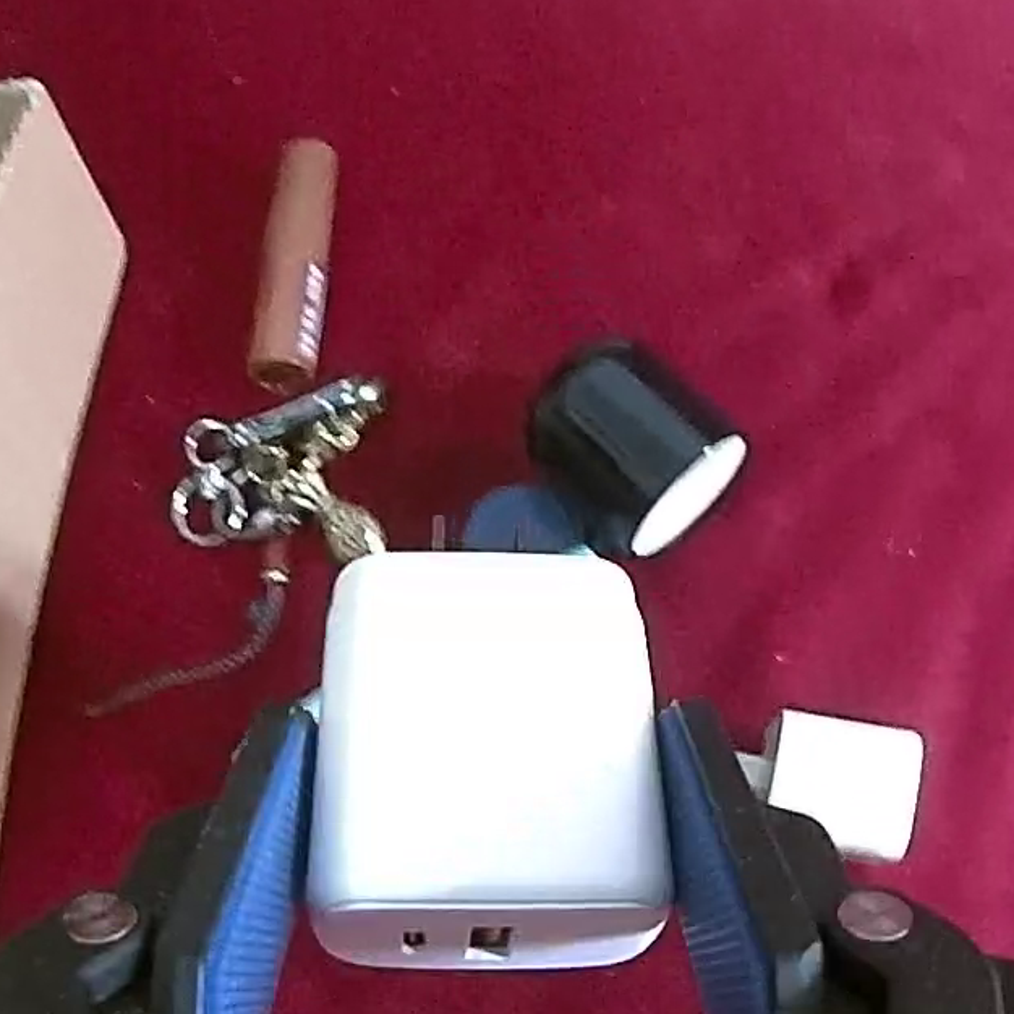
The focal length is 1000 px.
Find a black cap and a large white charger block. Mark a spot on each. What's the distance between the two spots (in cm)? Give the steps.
Black cap: at (630, 449), depth ≈ 20.0 cm
Large white charger block: at (485, 757), depth ≈ 10.9 cm
Gap in the image plane ≈ 4.6 cm
Depth gap = 20.0 − 10.9 = 9.1 cm
Straight-line distance = √(gap in the image plane² + depth gap²) = √(4.6² + 9.1²) = 10.2 cm
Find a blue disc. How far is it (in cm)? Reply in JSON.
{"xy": [517, 522], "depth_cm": 22.5}
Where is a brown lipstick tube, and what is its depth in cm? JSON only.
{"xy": [293, 263], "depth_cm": 24.7}
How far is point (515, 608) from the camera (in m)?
0.124
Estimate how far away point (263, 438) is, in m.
0.234
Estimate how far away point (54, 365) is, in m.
0.221
